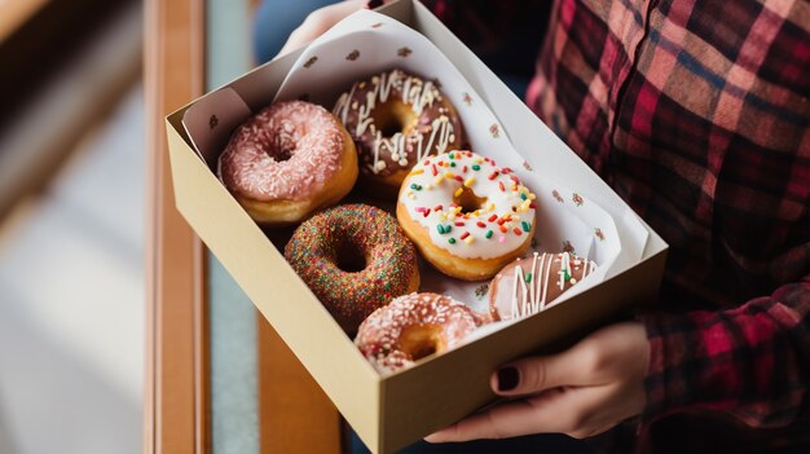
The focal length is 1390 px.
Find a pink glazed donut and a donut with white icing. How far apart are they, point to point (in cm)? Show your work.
Pink glazed donut: pixel (289, 162), depth ~ 89.8 cm
Donut with white icing: pixel (466, 214), depth ~ 89.9 cm
Gap across the image ~ 11.9 cm
Depth gap = 89.9 - 89.8 = 0.1 cm
Total distance = sqrt(gap across the image**2 + depth gap**2) = sqrt(11.9**2 + 0.1**2) = 11.9 cm
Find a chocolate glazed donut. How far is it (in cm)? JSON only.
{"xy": [397, 126], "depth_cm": 96.3}
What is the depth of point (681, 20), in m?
0.85
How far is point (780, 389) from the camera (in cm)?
83.6
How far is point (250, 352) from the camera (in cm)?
98.1
